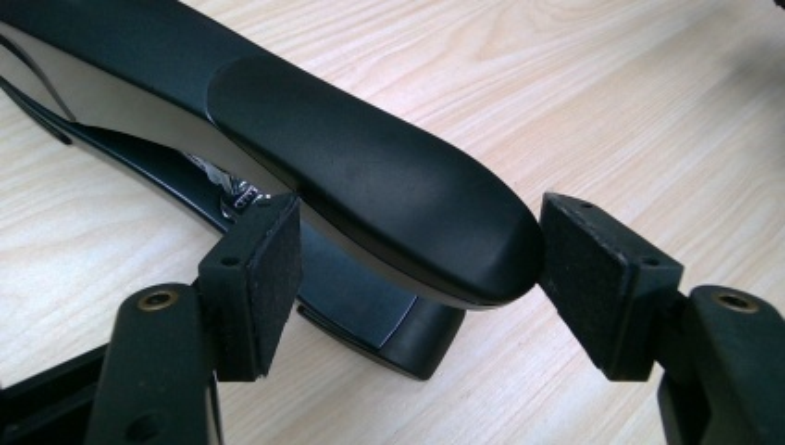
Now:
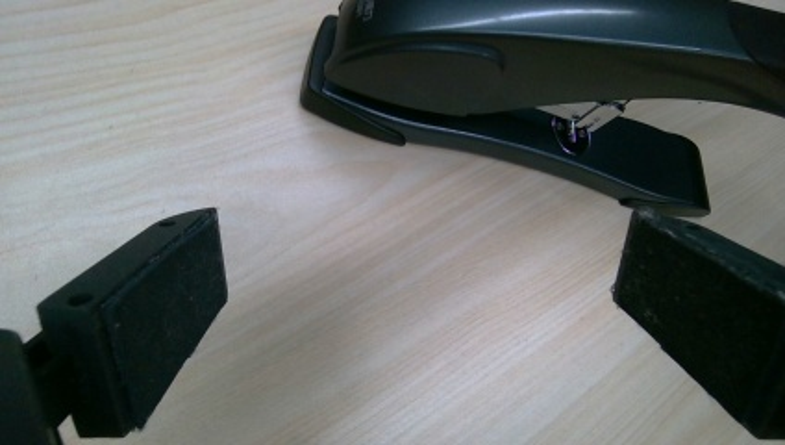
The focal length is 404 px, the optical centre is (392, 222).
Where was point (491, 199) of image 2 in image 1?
hidden
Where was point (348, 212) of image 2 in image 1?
[101, 279]
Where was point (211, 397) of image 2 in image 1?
out of view
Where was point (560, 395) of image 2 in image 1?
out of view
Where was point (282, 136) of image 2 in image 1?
[29, 211]
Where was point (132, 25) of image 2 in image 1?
out of view
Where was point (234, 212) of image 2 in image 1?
out of view
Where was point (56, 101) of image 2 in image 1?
out of view
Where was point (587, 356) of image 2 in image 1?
[393, 396]
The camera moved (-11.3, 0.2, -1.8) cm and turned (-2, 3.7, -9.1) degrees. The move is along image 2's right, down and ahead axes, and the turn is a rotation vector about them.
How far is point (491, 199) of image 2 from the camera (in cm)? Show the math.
Match in image 1: hidden, so can't triangulate
Depth ≈ 19.9 cm
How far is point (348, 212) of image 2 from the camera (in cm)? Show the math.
Match in image 1: (101, 279)
Lens distortion: small
Corrected for the turn = (101, 279) rotated by (2, -3.7, 9.1) degrees = (56, 216)
Parallax in x = 56 − 348 = -292 px
Pixels from centre = 56 − 392 = -336 px
Depth = (focal length × move right − pixels from centre × move ahead) / parallax = (404 × (-11.3) − (-336) × (-1.8)) / (-292) = (-4565.2 − 604.8) / (-292) = -5170 / (-292) = 17.7 cm
